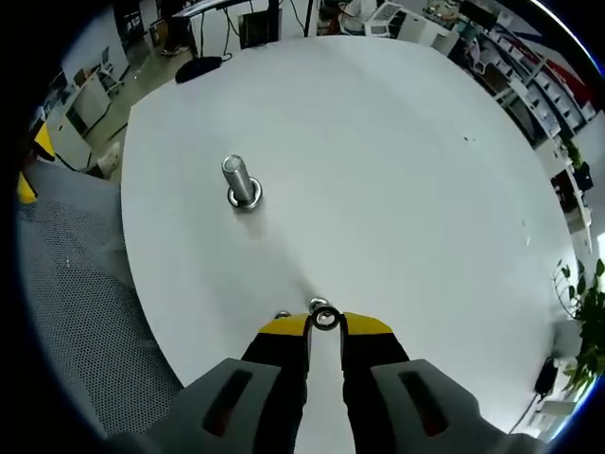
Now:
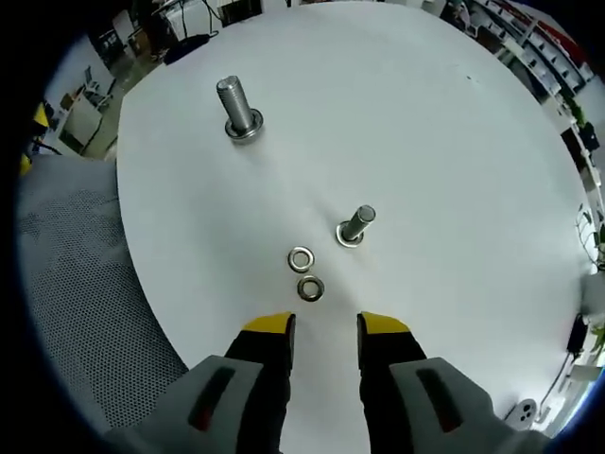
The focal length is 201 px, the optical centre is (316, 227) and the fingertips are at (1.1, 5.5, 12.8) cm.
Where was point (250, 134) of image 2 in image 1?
[250, 207]
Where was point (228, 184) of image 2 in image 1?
[228, 250]
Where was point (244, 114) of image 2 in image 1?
[246, 189]
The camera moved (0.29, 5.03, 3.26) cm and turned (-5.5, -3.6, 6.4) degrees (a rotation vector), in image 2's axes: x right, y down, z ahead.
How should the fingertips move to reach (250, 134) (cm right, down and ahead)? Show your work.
In image 1: (250, 207)
Lens distortion: too large to triangulate
Estimated depth ≈ 15.6 cm
Right of the camera ≈ -5.8 cm
Down from the camera ≈ -8.1 cm
From the fingertips = (right, down, depth) - fingertips = (-5.8, -8.1, 15.6) - (1.1, 5.5, 12.8) = (-6.9, -13.6, 2.8) cm
Between the fingers? no
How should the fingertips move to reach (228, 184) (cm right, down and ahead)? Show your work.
In image 1: (228, 250)
Lens distortion: too large to triangulate
Estimated depth ≈ 16.0 cm
Right of the camera ≈ -7.6 cm
Down from the camera ≈ -3.7 cm
From the fingertips = (right, down, depth) - fingertips = (-7.6, -3.7, 16.0) - (1.1, 5.5, 12.8) = (-8.7, -9.2, 3.2) cm
Between the fingers? no
